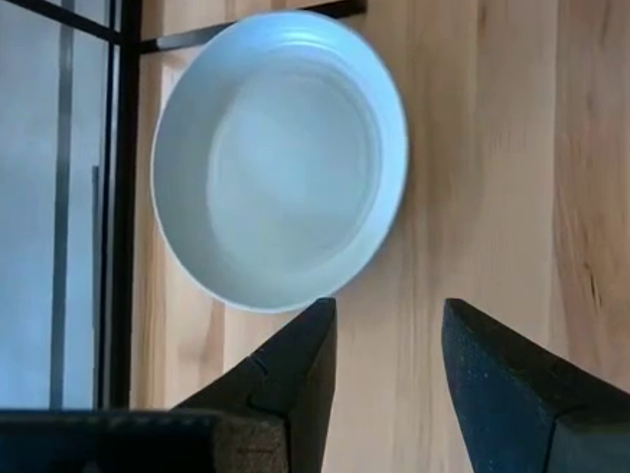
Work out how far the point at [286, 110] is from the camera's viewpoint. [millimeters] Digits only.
329
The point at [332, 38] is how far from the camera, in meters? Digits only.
0.293
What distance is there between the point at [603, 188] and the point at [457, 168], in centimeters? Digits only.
8.0
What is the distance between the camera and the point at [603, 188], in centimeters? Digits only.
23.7
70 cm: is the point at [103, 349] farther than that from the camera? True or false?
False.
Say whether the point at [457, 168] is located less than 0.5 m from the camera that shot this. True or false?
True.
